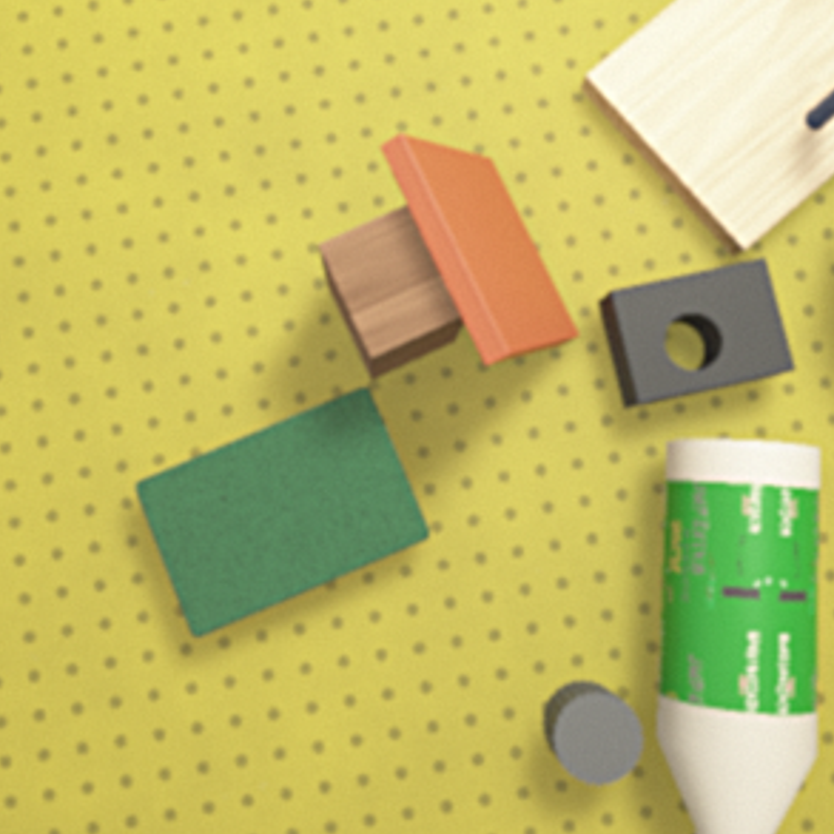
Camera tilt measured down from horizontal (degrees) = 85
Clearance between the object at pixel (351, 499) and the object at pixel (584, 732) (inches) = 3
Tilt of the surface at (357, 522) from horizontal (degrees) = 0
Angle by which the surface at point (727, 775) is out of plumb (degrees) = 55
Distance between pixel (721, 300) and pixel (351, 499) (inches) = 7
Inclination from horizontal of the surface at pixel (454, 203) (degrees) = 62
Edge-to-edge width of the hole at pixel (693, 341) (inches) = 1
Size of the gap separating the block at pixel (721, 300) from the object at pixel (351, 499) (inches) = 4
